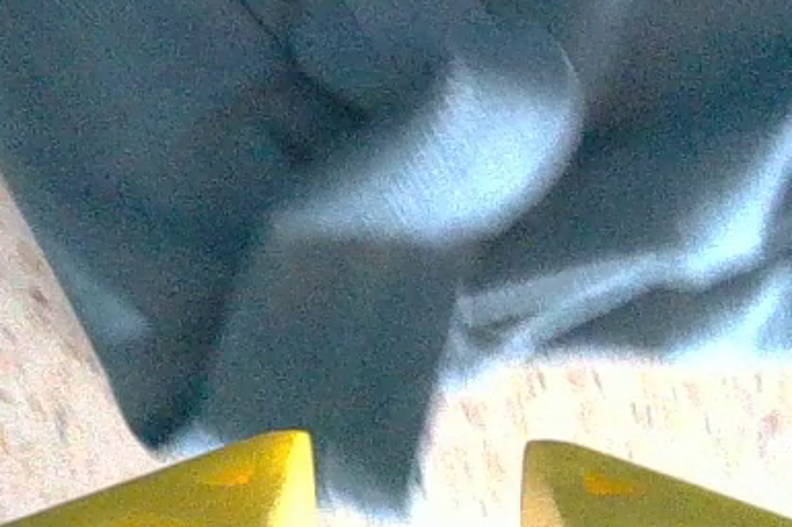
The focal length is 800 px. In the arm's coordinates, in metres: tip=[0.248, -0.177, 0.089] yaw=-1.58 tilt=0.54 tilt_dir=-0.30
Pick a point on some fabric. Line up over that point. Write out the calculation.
Fabric: pixel (402, 38)
Where the gripper would land: (371, 391)
Gap right in the image ≈ 0.007 m
Gap up in the image ≈ 0.067 m
Image right, in the arm's axes = (cos(yaw), sin(yaw)) = (cos(-1.58), sin(-1.58)) = (-0.009, -1.000)
Image up, in the arm's axes = (-sin(yaw), cos(yaw)) = (1.000, -0.009)
Move = gap right × image right + gap up × image up = 0.007 × (-0.009, -1.000) + 0.067 × (1.000, -0.009) = (0.067, -0.008) m
Goal = tip + move = (0.248, -0.177) + (0.067, -0.008) = (0.315, -0.185) m
Length of the move = √(0.067² + (-0.008)²) = 0.067 m
Lined up before the move (within 0.02 m)? 0.067 ≥ 0.02, so no
